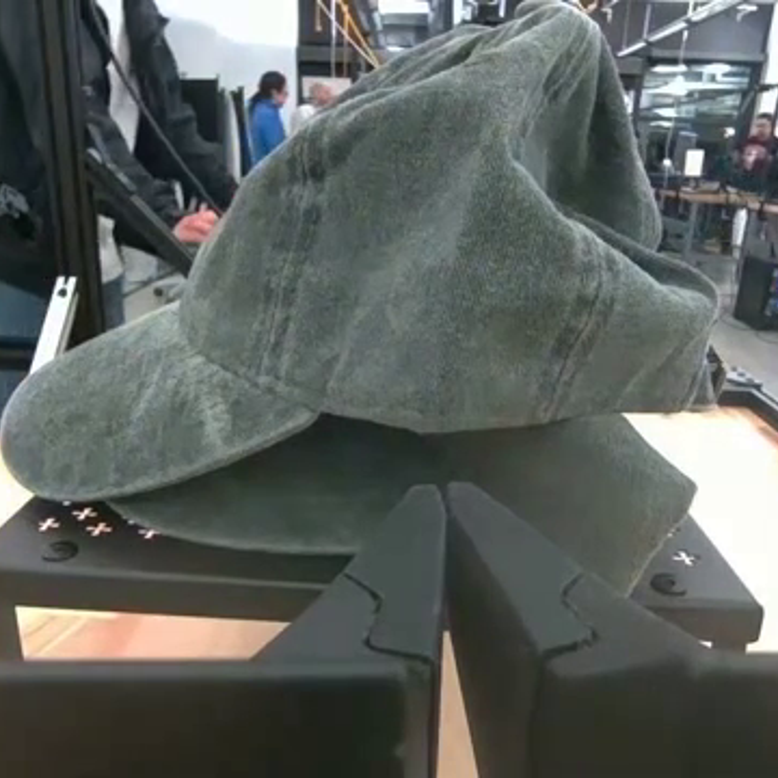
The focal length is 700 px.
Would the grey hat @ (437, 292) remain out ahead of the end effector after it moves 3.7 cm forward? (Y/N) Y
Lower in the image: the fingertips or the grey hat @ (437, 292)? the fingertips
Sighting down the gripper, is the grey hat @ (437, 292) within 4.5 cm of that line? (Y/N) Y
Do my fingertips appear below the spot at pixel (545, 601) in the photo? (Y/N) N
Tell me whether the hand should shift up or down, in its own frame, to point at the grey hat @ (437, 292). up
